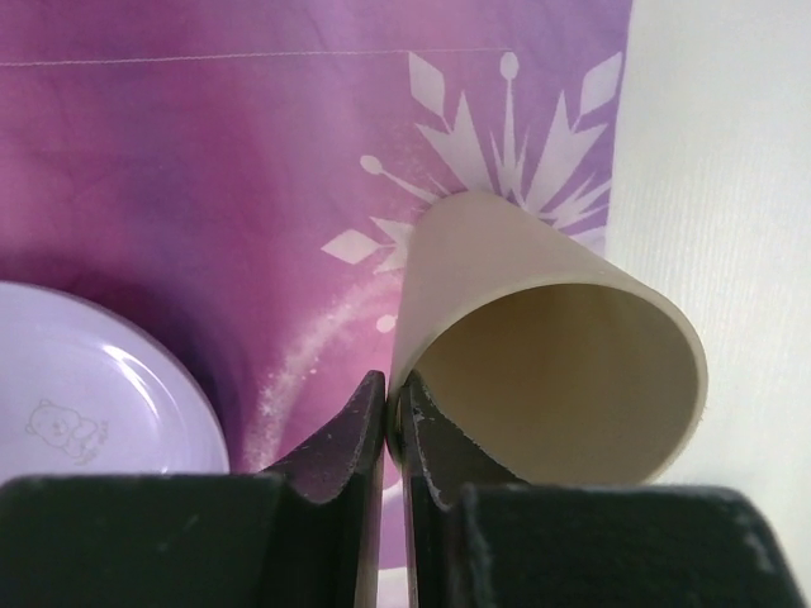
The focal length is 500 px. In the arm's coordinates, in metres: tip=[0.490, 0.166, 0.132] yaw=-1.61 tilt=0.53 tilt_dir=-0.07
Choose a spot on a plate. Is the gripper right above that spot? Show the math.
Plate: pixel (96, 399)
Spot straight below the gripper: (392, 277)
Offset right in the image ≈ -0.160 m
Offset up in the image ≈ -0.069 m
Image right, in the arm's axes = (cos(yaw), sin(yaw)) = (cos(-1.61), sin(-1.61)) = (-0.039, -0.999)
Image up, in the arm's axes = (-sin(yaw), cos(yaw)) = (0.999, -0.039)
Move = offset right × image right + offset up × image up = -0.160 × (-0.039, -0.999) + (-0.069) × (0.999, -0.039) = (-0.063, 0.163) m
Target = tip + move = (0.490, 0.166) + (-0.063, 0.163) = (0.427, 0.329) m
Length of the move = √((-0.063)² + 0.163²) = 0.175 m
Lined up (within 0.02 m)? 0.175 ≥ 0.02, so no
